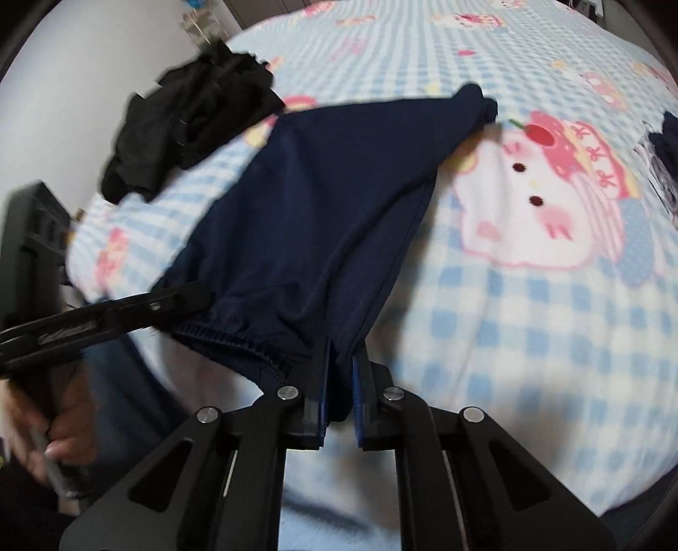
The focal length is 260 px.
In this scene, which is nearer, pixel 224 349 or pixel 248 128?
pixel 224 349

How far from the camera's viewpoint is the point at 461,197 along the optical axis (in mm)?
125

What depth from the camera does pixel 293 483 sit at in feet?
0.37

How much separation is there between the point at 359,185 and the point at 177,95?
13.07 inches

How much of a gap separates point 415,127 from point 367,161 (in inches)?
1.77

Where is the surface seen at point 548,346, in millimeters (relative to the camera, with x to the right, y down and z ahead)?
(93, 29, 85)

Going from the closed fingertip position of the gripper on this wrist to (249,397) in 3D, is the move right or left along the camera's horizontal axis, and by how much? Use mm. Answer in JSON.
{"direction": "left", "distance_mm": 54}

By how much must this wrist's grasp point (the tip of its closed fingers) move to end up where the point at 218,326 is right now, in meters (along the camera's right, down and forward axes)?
(-0.066, -0.012, 0.000)

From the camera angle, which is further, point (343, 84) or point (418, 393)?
point (343, 84)

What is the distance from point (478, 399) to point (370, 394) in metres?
0.06

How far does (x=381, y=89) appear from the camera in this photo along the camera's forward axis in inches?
7.19

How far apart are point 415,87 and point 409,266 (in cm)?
16.5

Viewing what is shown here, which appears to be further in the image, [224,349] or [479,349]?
[224,349]

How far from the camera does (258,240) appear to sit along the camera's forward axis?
0.499 feet

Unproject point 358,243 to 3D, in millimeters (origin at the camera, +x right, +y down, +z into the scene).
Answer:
(10, -18, 125)

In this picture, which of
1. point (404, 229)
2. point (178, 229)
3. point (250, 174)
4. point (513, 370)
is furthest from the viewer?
point (178, 229)

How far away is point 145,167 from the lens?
0.891 ft

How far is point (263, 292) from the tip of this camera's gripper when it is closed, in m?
0.05

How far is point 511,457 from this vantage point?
0.148 feet

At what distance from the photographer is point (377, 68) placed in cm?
20.0

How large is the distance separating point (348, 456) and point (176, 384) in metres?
0.14

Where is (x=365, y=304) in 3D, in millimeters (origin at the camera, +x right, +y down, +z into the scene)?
(11, 9, 109)

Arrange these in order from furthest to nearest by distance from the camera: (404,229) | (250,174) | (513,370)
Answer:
(250,174) → (404,229) → (513,370)

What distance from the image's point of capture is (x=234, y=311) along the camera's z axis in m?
0.13

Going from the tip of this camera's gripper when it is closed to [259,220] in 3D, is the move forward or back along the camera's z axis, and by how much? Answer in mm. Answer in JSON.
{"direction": "forward", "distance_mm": 29}

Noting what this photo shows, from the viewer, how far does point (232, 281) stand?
0.14m

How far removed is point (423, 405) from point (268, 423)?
0.04 m
